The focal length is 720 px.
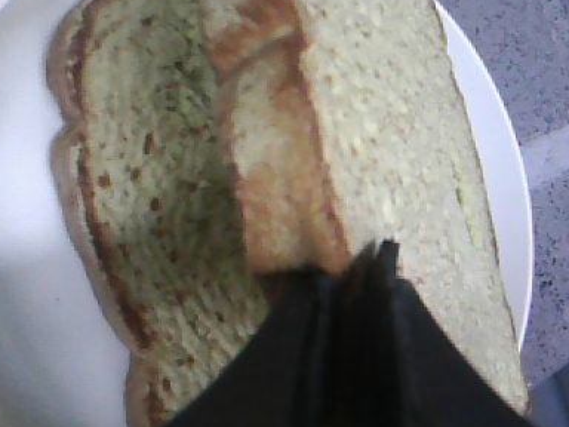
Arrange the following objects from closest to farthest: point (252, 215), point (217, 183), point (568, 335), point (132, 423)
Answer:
point (252, 215) → point (217, 183) → point (132, 423) → point (568, 335)

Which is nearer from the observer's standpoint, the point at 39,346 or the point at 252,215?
the point at 252,215

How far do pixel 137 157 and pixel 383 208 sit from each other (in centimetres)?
6.6

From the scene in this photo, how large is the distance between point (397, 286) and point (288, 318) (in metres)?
0.019

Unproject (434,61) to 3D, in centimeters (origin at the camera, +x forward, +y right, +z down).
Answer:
(17.6, 3.7, -3.8)

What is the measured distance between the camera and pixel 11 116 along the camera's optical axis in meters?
0.188

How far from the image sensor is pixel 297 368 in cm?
8.9

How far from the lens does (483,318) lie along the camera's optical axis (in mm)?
168

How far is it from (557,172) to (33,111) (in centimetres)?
20.0

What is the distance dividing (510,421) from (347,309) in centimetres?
4.4

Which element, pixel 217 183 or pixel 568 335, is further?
pixel 568 335

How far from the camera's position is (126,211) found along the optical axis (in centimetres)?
17.4

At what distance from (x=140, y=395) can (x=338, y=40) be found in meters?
0.099

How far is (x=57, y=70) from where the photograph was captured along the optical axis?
186mm

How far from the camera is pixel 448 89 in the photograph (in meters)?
0.180

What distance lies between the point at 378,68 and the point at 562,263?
0.565 ft

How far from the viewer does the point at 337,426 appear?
0.375 ft

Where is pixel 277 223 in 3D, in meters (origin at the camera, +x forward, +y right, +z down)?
(0.121, -0.001, 0.002)

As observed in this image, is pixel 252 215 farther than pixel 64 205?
No

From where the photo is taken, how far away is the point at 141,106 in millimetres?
172

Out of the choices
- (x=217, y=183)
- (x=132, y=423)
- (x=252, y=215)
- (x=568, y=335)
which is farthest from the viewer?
(x=568, y=335)

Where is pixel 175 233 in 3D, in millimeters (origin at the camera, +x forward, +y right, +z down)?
(170, -25, 4)

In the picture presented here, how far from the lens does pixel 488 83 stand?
9.58 inches
